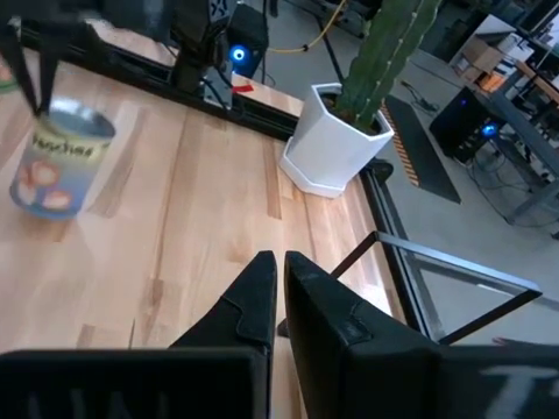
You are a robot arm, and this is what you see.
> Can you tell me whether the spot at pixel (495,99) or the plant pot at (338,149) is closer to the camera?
plant pot at (338,149)
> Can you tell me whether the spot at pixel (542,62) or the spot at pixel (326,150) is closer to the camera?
spot at pixel (326,150)
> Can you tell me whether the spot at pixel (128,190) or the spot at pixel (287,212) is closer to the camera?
spot at pixel (128,190)
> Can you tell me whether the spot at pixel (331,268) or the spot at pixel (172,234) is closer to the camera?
spot at pixel (172,234)
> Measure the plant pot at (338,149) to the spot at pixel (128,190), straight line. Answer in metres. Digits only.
0.302
